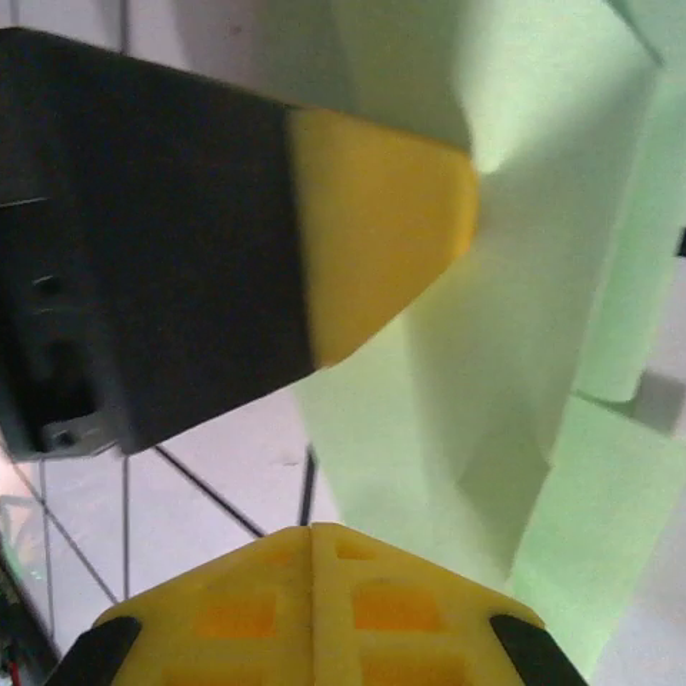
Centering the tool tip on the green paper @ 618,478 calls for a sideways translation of 0.048 meters right.
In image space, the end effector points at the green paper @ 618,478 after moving up.
